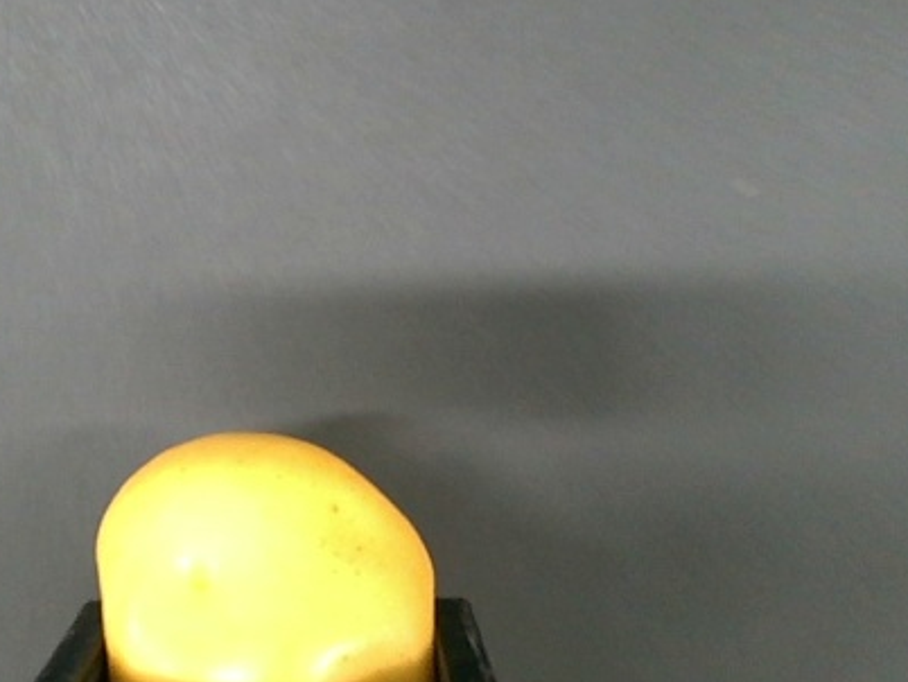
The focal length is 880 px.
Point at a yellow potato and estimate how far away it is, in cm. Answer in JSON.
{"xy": [265, 579], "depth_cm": 13.6}
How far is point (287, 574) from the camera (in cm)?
13.6
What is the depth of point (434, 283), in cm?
20.0
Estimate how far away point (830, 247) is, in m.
0.197
